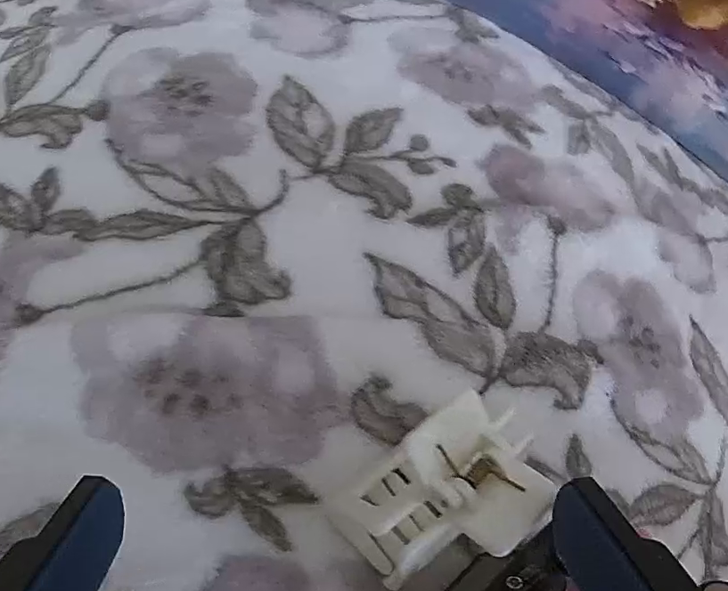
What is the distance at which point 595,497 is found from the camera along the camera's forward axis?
9.9 centimetres

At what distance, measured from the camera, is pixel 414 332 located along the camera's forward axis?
175 millimetres

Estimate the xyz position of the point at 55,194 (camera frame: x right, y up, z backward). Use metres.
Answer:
(-0.106, 0.037, -0.167)

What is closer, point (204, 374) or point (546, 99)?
point (204, 374)

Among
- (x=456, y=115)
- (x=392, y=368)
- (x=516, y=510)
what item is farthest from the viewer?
(x=456, y=115)

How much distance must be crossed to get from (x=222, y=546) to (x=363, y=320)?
8.1 cm

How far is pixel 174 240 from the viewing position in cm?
17.0

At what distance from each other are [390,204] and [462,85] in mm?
90

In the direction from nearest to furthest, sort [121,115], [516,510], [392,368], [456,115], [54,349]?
1. [516,510]
2. [54,349]
3. [392,368]
4. [121,115]
5. [456,115]

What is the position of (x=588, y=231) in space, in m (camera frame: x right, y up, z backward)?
(0.097, 0.028, -0.222)

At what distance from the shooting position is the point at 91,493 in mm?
94

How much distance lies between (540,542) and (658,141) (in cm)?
24.9

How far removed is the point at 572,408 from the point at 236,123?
0.535ft

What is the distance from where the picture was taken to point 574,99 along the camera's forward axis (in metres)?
0.270

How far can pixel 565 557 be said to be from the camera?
10.3cm

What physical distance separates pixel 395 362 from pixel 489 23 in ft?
0.725

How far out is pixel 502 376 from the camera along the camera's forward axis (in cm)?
17.7

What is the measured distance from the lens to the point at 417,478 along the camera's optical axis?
0.380 feet

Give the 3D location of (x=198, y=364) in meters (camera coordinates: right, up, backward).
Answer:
(-0.048, -0.020, -0.152)

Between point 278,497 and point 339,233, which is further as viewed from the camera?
point 339,233

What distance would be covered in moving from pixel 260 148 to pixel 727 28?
26.1 cm

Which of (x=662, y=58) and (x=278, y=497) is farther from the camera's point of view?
(x=662, y=58)

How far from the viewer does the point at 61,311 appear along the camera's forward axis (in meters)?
0.149
